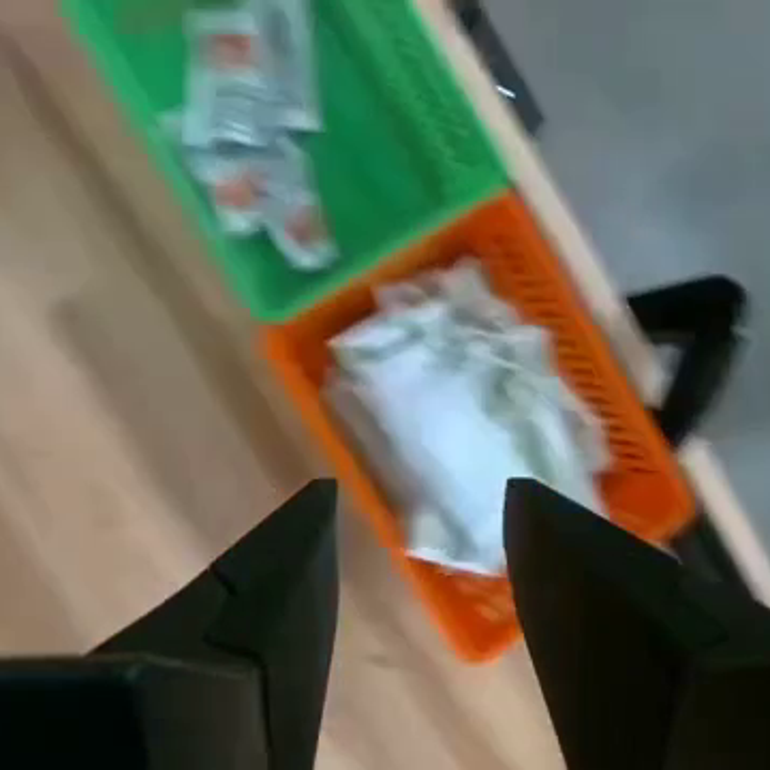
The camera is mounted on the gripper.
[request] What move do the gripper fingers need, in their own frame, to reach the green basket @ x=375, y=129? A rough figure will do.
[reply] Left: 0 inches, then up: 2 inches, then forward: 9 inches.
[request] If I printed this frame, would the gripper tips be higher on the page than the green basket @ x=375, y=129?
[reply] No.
